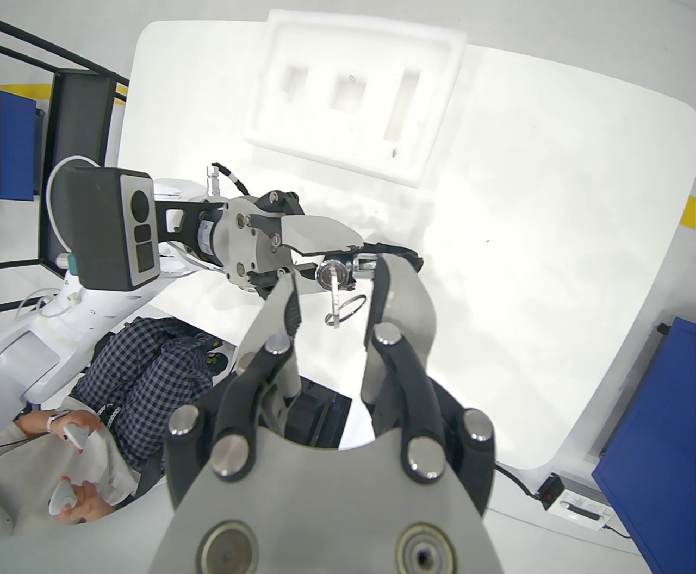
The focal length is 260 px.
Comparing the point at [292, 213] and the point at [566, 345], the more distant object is the point at [566, 345].
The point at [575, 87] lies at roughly 12.6 inches from the camera.
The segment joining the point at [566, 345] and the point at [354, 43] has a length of 21.5 inches.
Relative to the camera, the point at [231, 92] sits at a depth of 17.8 inches.
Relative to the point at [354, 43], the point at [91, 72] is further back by 15.2 inches.
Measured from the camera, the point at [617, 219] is 12.9 inches away.
